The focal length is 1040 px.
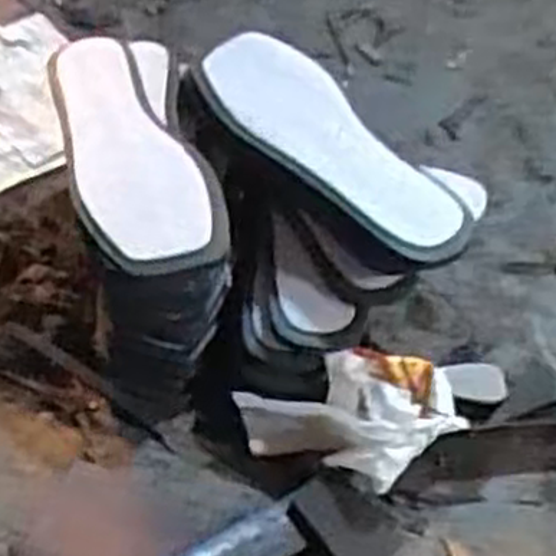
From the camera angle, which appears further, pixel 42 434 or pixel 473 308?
pixel 473 308

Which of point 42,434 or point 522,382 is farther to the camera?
point 522,382

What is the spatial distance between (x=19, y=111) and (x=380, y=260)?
0.43m

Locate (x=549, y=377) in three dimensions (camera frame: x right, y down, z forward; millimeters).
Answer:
(210, 77, 823)

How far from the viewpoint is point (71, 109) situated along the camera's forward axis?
0.80m

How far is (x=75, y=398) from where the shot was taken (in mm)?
761

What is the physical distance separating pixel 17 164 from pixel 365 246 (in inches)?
14.27

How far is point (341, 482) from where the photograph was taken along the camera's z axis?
0.71 m

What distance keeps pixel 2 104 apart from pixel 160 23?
20.9 centimetres

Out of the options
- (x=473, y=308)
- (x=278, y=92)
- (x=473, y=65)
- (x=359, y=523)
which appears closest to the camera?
(x=359, y=523)

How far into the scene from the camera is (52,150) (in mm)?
932

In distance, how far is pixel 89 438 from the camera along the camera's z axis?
2.414ft

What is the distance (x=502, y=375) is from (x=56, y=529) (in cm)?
36.4

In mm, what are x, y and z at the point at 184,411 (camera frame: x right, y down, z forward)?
(-70, 100, 777)

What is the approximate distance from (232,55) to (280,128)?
92 millimetres

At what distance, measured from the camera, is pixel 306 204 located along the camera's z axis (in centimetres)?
74.5

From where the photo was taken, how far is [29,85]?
3.235 ft

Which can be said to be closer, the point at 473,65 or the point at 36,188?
the point at 36,188

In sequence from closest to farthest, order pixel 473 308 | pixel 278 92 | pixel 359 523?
pixel 359 523
pixel 278 92
pixel 473 308

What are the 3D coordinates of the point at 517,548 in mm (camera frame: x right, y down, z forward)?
(165, 186, 725)

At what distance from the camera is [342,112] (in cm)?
77.0

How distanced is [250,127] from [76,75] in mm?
152

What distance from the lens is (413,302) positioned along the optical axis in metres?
0.85
